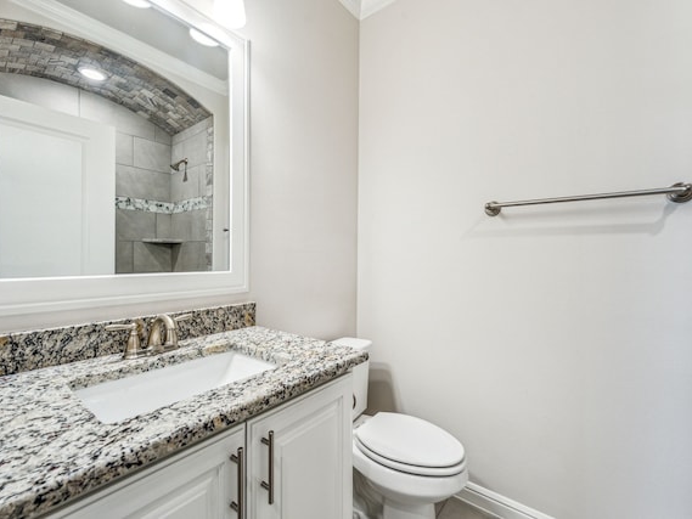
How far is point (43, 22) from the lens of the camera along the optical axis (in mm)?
858

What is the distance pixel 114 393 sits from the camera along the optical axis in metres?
0.80

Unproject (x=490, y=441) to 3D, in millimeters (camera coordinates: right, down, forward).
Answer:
(627, 791, 1428)

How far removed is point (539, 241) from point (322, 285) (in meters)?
0.97

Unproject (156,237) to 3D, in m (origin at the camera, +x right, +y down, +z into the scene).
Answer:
(-0.62, -0.07, 1.07)

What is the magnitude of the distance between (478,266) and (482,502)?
40.6 inches

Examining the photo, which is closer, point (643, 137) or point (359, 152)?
point (643, 137)

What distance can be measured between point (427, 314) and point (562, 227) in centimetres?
67

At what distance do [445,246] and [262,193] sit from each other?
864mm

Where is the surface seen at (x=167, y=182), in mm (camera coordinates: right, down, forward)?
(-603, -259, 1096)

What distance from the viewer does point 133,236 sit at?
3.32 ft

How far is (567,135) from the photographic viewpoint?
1.25 meters

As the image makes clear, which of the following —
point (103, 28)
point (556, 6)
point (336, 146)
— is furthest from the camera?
point (336, 146)

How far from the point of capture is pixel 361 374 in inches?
61.3

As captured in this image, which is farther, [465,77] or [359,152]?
[359,152]

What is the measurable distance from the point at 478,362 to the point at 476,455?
0.42m

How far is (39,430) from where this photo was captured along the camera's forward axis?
20.8 inches

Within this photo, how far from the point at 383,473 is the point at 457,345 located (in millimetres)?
637

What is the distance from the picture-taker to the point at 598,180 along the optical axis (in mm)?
1193

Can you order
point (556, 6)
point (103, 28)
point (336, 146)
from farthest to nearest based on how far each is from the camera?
point (336, 146), point (556, 6), point (103, 28)

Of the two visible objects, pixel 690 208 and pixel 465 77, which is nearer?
pixel 690 208

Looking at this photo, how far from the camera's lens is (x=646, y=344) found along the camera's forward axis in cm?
111

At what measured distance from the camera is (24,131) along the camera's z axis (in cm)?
83
